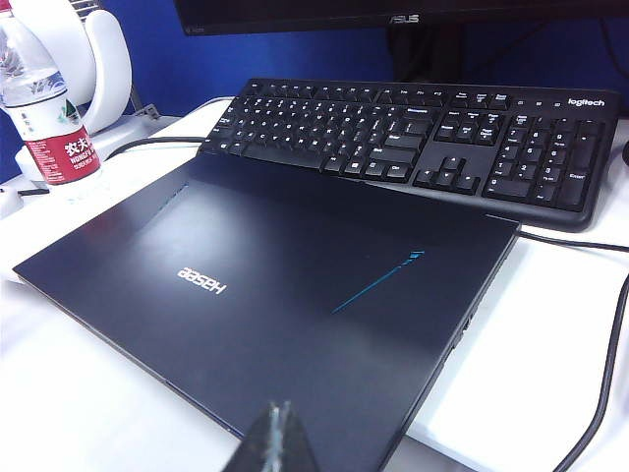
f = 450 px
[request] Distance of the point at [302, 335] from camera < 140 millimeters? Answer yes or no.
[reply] no
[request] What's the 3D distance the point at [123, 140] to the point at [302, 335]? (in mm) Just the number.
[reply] 565
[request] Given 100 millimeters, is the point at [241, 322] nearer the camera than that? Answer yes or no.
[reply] no
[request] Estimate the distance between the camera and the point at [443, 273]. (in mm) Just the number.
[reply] 305
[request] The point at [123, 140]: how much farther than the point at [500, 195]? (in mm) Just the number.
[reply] 328
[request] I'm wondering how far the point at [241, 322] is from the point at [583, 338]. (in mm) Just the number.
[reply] 216
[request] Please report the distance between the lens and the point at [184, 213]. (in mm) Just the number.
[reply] 420
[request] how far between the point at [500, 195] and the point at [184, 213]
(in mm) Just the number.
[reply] 284
